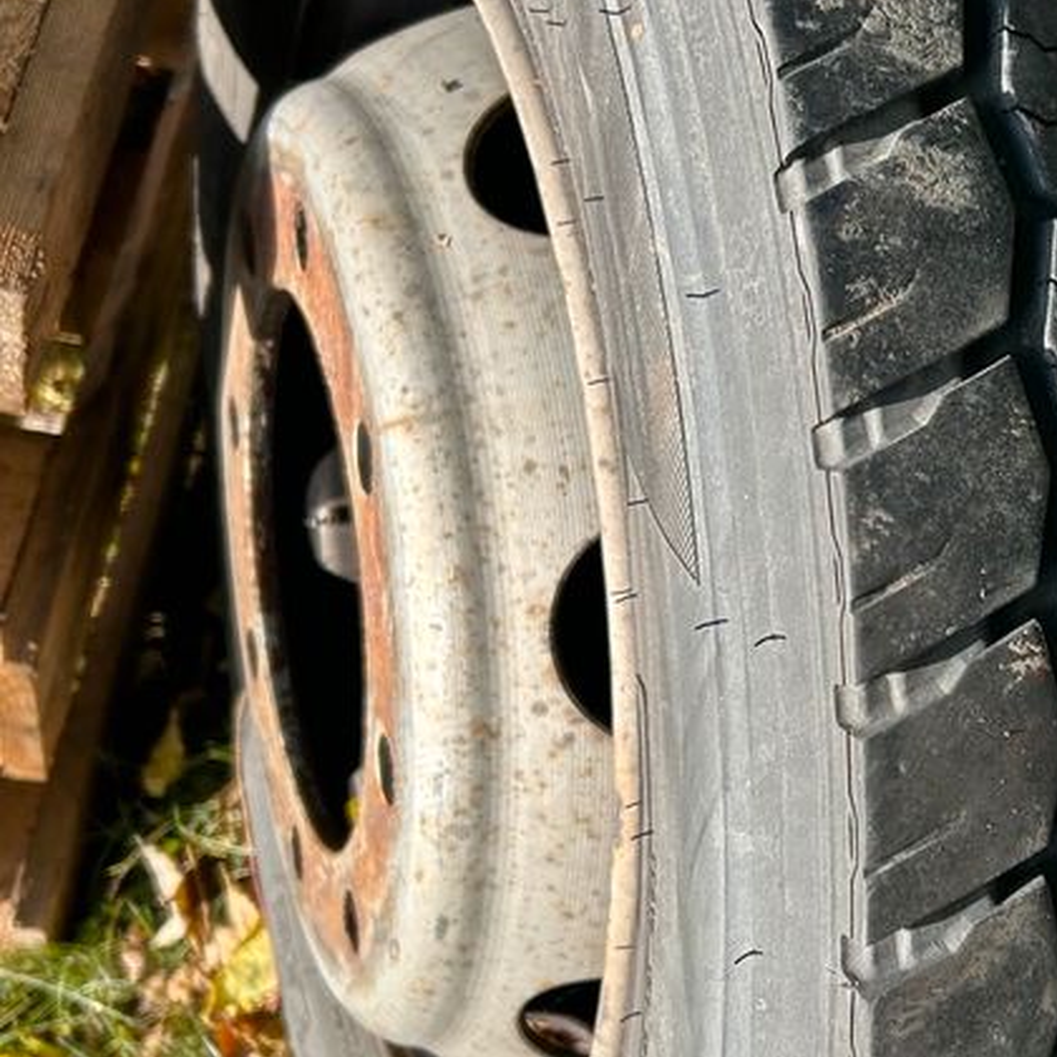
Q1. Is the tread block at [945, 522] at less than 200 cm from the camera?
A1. Yep.

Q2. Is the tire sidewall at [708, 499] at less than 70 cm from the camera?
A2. Nope.

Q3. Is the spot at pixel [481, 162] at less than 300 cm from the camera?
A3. Yep.

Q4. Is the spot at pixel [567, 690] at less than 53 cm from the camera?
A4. Nope.

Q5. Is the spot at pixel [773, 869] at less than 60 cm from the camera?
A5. Nope.

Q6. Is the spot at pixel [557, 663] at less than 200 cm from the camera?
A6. Yep.

